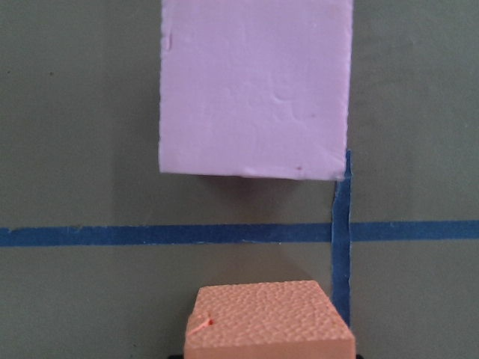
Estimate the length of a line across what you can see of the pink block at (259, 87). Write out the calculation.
Real span: about 6.0 cm
Edge pixels: (161, 85), (348, 90)
Span in the image = sqrt((348 - 161)^2 + (90 - 85)^2) = 187 px
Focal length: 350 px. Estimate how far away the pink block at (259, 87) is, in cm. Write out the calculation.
Depth = focal length * real span / span in the image = 350 * 6.0 / 187 = 11.2 cm
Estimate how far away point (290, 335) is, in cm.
11.9
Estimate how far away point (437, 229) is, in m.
0.175
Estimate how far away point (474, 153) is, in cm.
17.3
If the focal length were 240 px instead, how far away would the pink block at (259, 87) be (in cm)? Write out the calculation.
Depth = focal length * real span / span in the image = 240 * 6.0 / 187 = 7.7 cm
